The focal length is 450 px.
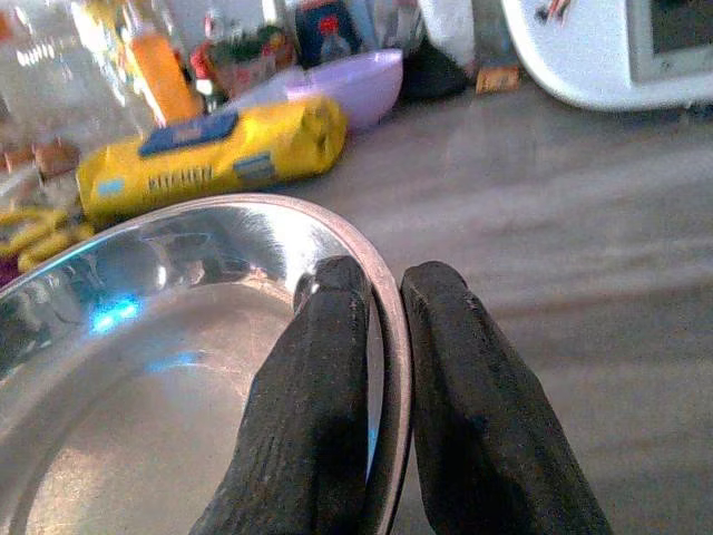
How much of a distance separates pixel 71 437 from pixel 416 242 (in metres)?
0.18

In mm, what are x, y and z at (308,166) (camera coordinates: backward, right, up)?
(-348, -38, 73)

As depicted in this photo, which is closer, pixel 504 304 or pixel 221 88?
pixel 504 304

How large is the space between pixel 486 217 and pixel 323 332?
0.20 m

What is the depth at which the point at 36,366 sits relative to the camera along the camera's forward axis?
173 millimetres

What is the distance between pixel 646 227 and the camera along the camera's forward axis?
207 millimetres

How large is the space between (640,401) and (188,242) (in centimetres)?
16.3

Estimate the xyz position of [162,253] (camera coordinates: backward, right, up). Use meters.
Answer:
(-0.179, -0.078, 0.003)

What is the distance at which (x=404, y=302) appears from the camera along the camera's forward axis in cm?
9.5

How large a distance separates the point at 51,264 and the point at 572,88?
0.33m

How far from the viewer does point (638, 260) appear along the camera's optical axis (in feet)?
0.62

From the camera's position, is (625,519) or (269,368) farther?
(625,519)

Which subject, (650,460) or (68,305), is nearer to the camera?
(650,460)

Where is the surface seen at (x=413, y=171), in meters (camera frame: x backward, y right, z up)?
(-0.334, 0.041, 0.067)

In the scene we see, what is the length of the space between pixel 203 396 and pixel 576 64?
31.1 cm

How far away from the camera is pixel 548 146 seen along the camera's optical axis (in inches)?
12.10

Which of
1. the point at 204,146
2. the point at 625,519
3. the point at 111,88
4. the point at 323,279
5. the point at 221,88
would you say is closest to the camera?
the point at 323,279

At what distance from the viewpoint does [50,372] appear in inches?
6.80

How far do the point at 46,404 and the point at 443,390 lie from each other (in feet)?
0.54

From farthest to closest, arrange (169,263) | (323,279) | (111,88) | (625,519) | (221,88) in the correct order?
(111,88) > (221,88) > (169,263) > (625,519) > (323,279)

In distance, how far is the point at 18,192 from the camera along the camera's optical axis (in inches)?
21.13

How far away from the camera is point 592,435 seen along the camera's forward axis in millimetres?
133

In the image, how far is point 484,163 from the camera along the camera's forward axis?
1.024ft
